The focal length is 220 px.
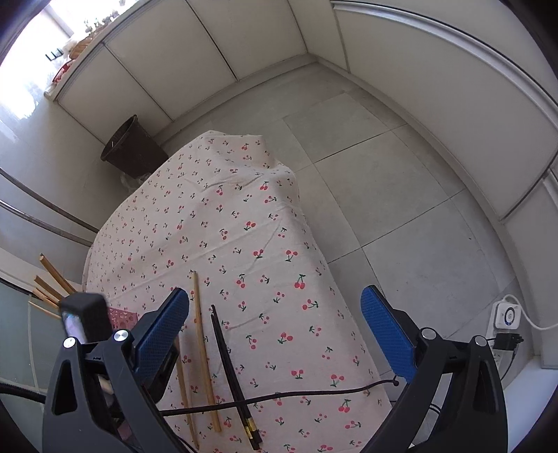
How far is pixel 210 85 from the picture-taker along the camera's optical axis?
0.860 meters

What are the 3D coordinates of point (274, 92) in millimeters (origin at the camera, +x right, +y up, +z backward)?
(-4, 659, -879)

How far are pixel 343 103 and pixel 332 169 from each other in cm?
34.4

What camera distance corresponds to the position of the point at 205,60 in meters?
0.731

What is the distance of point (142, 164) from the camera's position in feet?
2.693

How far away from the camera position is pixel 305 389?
0.602 ft

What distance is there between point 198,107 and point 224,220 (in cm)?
95.3

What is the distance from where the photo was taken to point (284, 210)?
11.39 inches

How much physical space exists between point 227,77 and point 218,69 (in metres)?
0.072

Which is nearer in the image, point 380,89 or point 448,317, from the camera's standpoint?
point 448,317

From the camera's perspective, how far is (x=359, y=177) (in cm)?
55.3

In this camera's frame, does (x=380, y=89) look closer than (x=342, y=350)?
No

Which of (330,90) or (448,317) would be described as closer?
(448,317)

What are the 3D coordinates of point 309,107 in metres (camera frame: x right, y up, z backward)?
(0.135, 0.488, -0.747)

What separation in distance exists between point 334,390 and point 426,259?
388 millimetres

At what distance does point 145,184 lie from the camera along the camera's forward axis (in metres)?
0.438

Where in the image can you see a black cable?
[279, 394]

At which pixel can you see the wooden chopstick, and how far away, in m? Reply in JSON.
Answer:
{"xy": [202, 349], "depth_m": 0.240}

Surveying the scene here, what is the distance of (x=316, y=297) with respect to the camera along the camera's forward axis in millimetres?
225
